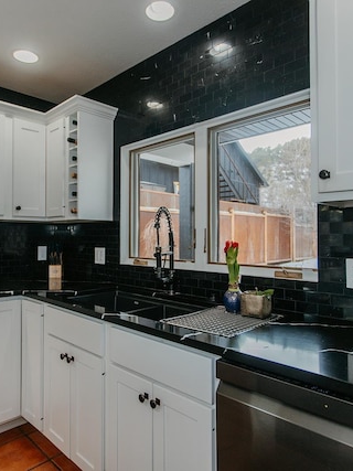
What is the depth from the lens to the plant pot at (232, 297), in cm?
163.9
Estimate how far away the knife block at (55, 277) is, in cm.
281.8
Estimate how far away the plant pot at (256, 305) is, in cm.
153.7
